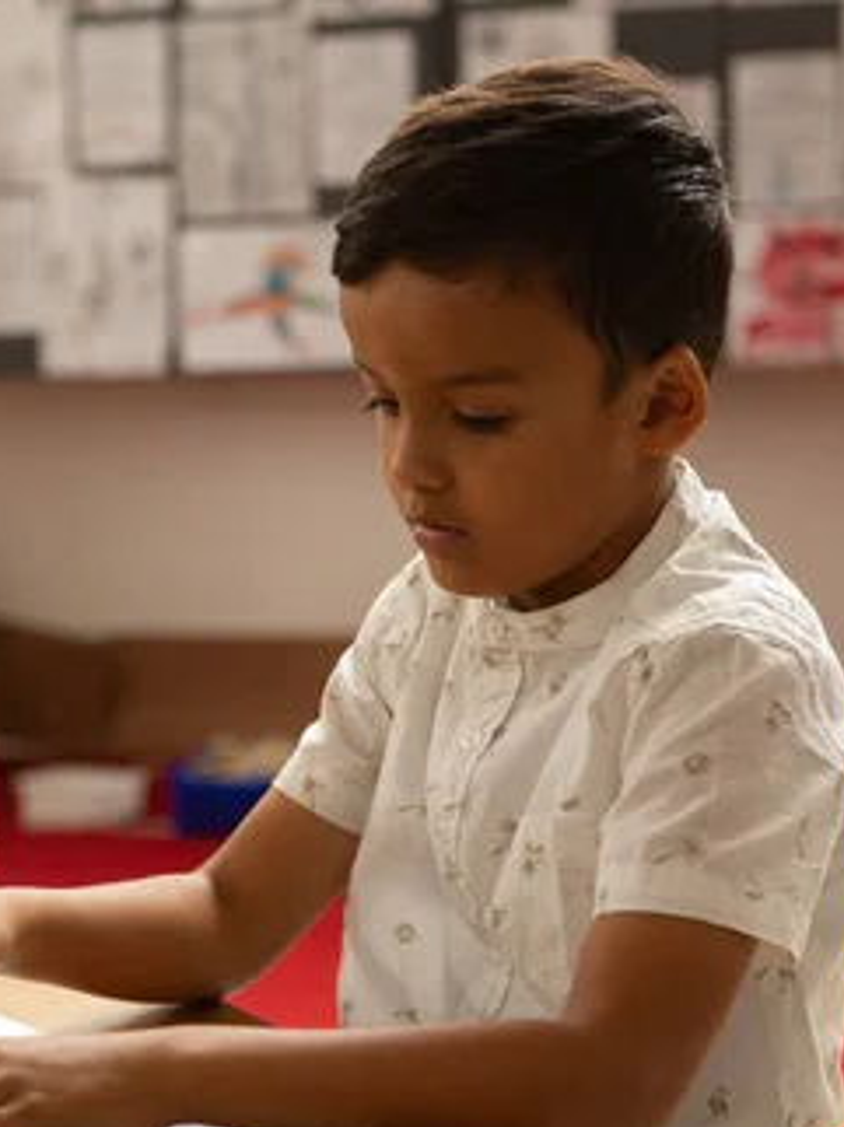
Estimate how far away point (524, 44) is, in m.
4.441
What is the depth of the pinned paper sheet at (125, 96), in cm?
471.5
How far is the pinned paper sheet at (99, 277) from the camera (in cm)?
475.0
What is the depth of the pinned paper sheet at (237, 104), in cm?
461.7
